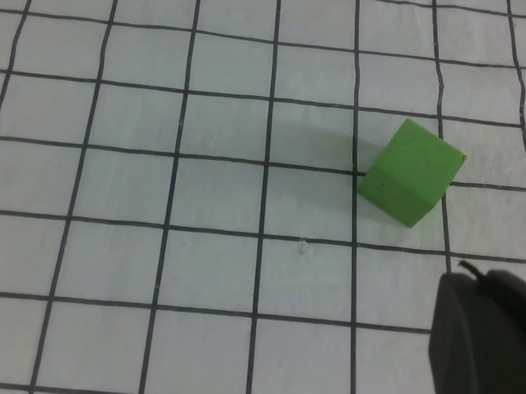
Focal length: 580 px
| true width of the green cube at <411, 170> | 3.5 centimeters |
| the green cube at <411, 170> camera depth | 27.5 centimeters |
